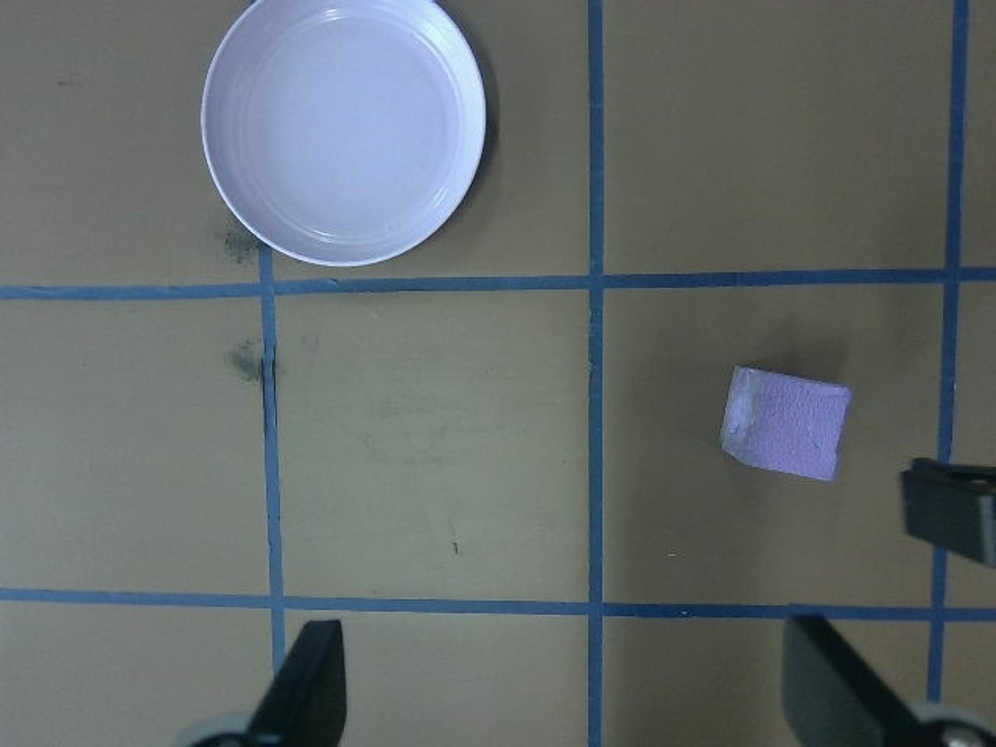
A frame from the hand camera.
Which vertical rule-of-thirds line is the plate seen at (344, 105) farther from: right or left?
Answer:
Right.
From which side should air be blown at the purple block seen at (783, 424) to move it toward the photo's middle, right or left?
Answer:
Right.
